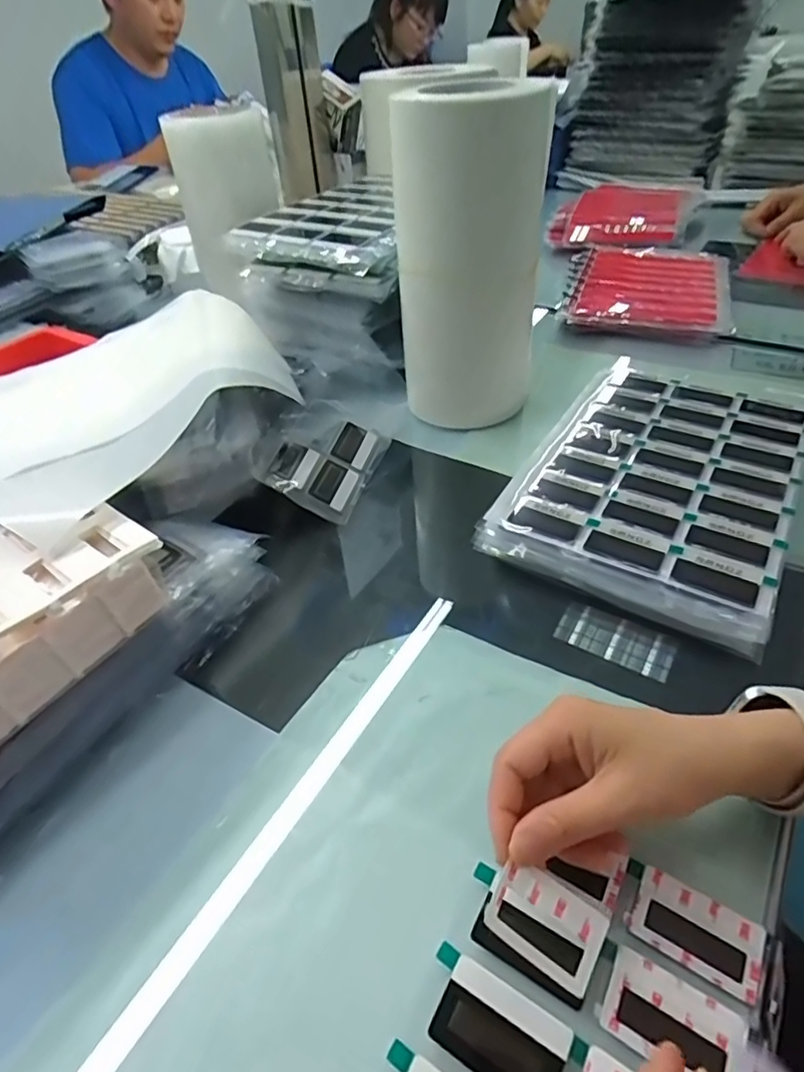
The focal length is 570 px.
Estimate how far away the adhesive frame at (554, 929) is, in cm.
25.7
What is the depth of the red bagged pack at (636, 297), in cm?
80.2
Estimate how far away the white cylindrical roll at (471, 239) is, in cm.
53.3
